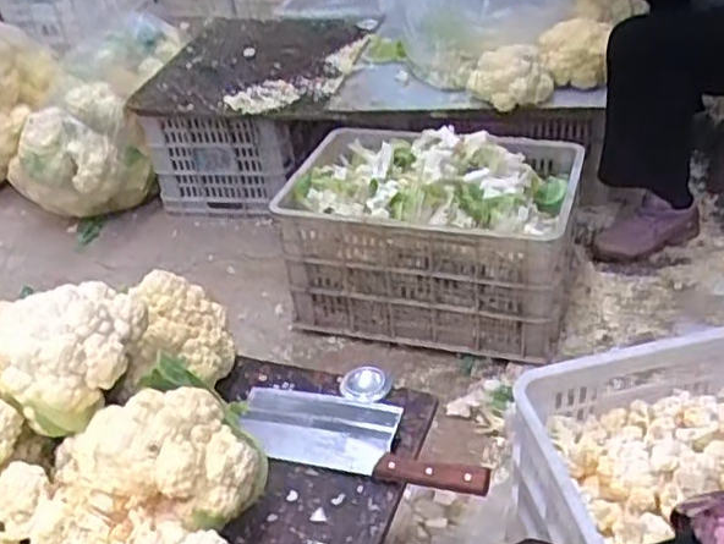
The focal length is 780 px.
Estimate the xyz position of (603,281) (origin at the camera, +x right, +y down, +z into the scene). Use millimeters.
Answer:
(520, 21, 1653)

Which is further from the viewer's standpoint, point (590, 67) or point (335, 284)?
point (590, 67)

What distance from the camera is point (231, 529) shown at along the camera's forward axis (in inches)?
31.99

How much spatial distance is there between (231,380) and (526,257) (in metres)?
0.549

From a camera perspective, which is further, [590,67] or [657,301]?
[590,67]

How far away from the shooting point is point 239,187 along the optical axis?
203.4 cm

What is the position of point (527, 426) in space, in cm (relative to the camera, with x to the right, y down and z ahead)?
(19.7, 18.3, 91.4)

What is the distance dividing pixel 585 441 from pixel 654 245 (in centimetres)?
85.8

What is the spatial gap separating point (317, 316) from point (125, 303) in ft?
2.399

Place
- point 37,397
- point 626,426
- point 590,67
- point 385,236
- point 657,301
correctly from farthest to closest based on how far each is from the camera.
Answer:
point 590,67 > point 657,301 > point 385,236 > point 626,426 > point 37,397

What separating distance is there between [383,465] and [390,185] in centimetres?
77.3

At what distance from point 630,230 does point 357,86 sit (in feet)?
2.394

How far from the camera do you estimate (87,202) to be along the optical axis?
1.987 m

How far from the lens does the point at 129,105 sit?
1.952 meters

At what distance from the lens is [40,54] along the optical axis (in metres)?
2.328

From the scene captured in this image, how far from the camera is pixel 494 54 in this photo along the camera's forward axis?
186.5 cm

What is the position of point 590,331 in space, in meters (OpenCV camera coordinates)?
(0.440, 0.116, 1.483)

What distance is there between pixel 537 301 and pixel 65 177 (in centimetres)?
119.6

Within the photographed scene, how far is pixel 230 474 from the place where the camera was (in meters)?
0.768

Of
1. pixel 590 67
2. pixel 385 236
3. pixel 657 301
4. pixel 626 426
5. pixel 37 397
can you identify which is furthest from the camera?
pixel 590 67

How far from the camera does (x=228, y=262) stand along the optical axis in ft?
6.166

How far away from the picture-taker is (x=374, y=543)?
79.0cm

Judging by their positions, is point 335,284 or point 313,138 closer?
point 335,284
